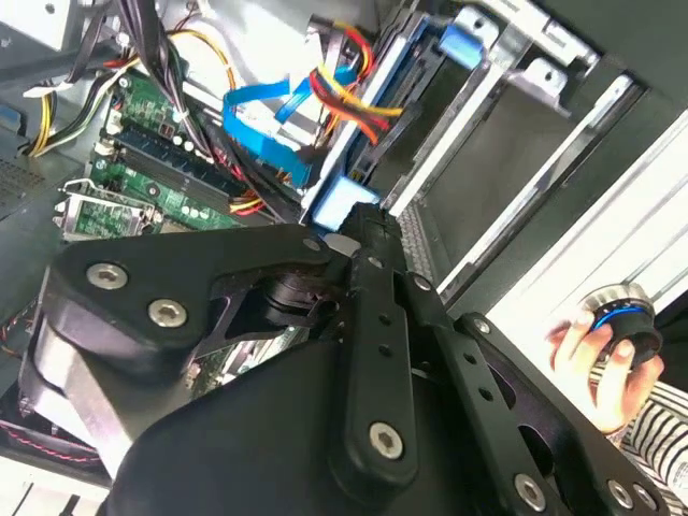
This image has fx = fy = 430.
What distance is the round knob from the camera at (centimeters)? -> 39.3 centimeters
